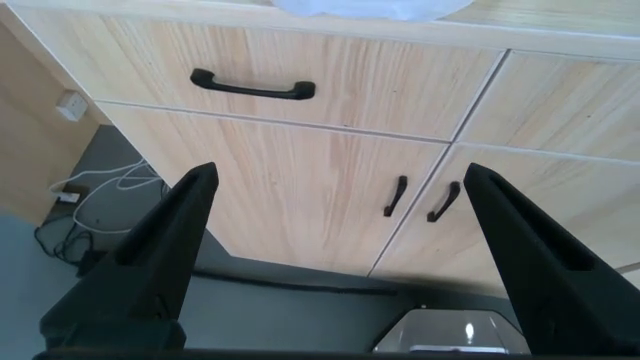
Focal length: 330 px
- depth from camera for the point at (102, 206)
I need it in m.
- 1.098 m.
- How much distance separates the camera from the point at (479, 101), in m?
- 0.304 m.
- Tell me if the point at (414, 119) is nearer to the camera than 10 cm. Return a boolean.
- False
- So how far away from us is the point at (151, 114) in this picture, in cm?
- 40.0 cm.
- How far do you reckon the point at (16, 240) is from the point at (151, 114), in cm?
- 105.1 cm.
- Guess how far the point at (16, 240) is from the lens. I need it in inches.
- 41.9 in.
